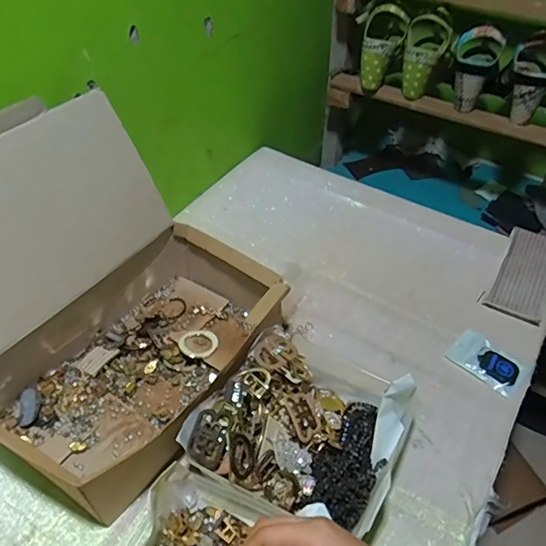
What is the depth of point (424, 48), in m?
0.862
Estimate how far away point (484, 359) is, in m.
0.666
